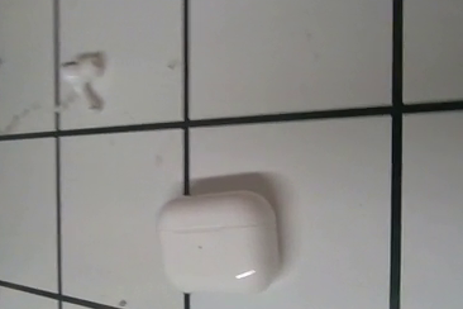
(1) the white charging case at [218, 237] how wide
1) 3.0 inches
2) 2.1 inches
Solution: 2
